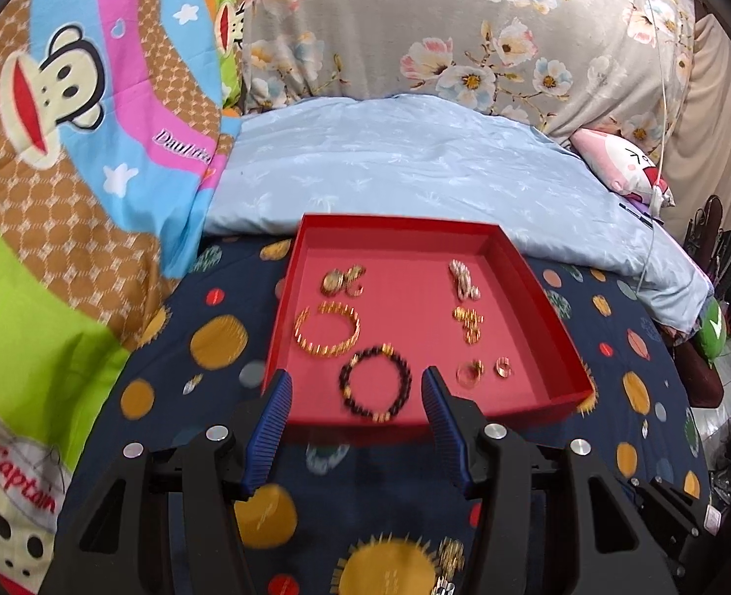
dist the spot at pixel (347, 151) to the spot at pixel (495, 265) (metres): 0.355
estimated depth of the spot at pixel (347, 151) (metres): 0.528
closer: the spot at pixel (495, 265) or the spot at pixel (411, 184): spot at pixel (495, 265)
